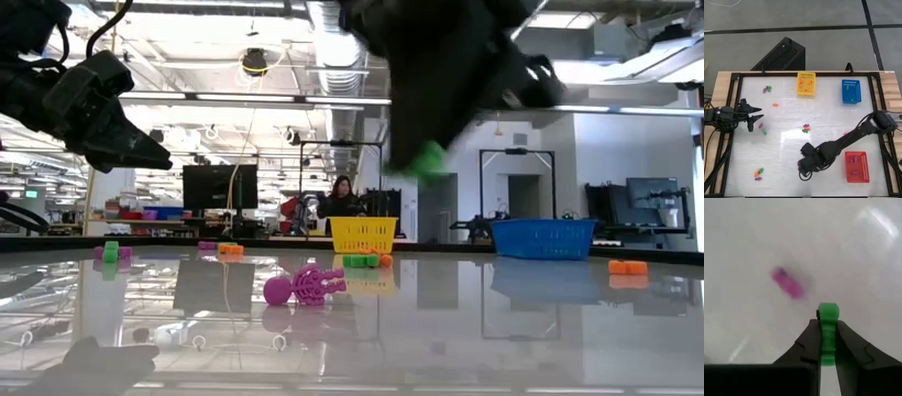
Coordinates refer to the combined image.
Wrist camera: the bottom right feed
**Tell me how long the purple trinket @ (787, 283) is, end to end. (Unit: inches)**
The real-world length of the purple trinket @ (787, 283) comes to approximately 1.4 inches.

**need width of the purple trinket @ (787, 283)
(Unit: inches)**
The purple trinket @ (787, 283) is approximately 0.6 inches in width.

